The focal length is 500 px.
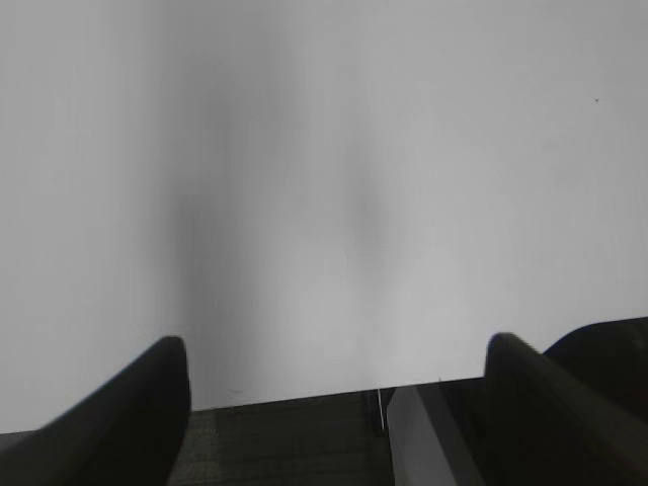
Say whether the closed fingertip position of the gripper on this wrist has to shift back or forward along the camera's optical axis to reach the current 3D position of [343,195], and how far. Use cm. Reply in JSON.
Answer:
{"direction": "forward", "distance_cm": 22.0}

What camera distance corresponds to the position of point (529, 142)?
323mm

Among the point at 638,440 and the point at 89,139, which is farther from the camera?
the point at 89,139

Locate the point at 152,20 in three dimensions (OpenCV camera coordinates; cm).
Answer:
(-12.2, -14.6, 35.6)

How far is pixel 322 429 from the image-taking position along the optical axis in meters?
1.068

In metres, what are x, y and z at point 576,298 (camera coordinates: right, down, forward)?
(0.161, 0.046, 0.320)

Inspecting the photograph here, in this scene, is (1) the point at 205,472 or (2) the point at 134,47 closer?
(2) the point at 134,47

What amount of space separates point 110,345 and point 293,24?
0.261 metres

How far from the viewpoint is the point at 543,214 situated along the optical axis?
0.322m

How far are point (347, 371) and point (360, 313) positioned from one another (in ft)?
0.133

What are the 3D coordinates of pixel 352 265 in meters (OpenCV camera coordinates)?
(0.020, 0.027, 0.339)

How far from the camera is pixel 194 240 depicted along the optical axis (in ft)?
1.160

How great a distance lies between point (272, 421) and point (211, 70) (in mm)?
903

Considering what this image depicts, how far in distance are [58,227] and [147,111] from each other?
10.7 cm

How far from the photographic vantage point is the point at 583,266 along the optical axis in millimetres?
319

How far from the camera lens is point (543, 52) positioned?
321mm

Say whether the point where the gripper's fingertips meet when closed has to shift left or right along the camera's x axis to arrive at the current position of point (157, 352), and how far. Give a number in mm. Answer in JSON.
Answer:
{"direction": "left", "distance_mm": 39}

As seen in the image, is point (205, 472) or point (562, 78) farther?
point (205, 472)

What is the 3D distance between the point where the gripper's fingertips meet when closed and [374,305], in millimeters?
220

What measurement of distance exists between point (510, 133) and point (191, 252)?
0.231 m

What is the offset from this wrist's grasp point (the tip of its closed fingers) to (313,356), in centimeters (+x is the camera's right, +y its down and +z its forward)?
(-1.0, 5.4, 22.3)

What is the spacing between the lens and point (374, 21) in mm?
336

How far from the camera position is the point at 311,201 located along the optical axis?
0.343 metres

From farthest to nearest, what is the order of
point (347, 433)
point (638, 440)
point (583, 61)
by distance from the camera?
1. point (347, 433)
2. point (583, 61)
3. point (638, 440)

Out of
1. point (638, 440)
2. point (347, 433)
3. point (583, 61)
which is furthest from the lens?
point (347, 433)

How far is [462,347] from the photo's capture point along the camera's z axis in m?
0.330

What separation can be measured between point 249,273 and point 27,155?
0.187 meters
